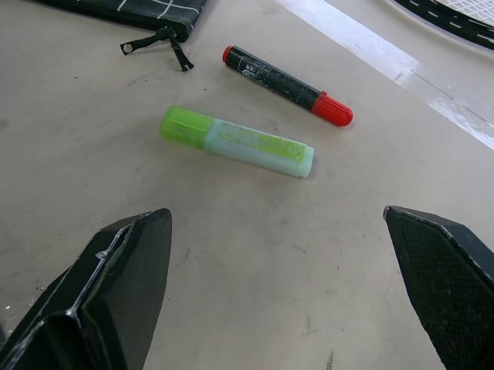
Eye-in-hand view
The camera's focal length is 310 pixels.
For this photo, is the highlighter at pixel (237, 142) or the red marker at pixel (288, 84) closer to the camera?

the highlighter

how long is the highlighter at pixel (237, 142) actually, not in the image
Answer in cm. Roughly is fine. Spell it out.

ten centimetres

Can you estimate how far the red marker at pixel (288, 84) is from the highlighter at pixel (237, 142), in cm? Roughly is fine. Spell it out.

seven centimetres

